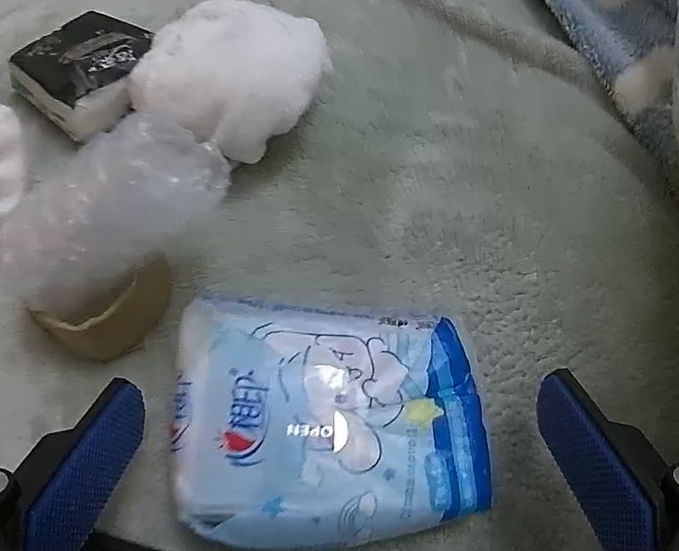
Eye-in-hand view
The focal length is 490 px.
Q: What's the range from the camera to the surface at (363,296), in centimeters? Use a full sentence.
A: From the look of it, the surface at (363,296) is 13.8cm from the camera.
Q: Which object has the greater depth, the surface at (61,327) or the surface at (402,203)? Use a full sentence.
A: Given the surface at (61,327) and the surface at (402,203), the farther one from the lens is the surface at (402,203).
Q: Is the surface at (633,103) located more distant from the camera compared to the surface at (357,302)? Write 1 for yes and 0 for no.
A: 1
Q: Estimate how far the surface at (61,327) lies from the surface at (363,296) in the physical scene. Report lengths in centimeters. Use a full sentence.
A: The real-world distance between the surface at (363,296) and the surface at (61,327) is approximately 8.3cm.
Q: The surface at (451,449) — depth, in centimeters? Use a full sentence.
A: The surface at (451,449) lies at roughly 10.4cm from the camera.
